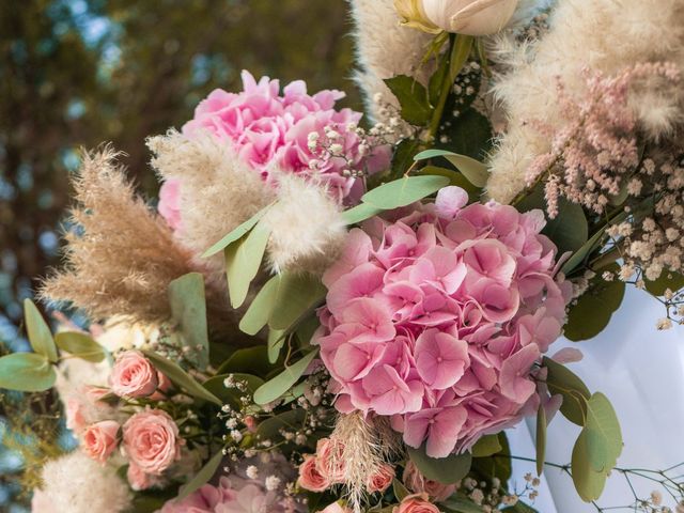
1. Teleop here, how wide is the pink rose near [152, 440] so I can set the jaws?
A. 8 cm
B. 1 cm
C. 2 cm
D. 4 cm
D.
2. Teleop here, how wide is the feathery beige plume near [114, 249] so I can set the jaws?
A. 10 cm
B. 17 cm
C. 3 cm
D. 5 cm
A.
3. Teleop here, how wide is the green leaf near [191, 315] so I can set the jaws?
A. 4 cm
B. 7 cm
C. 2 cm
C.
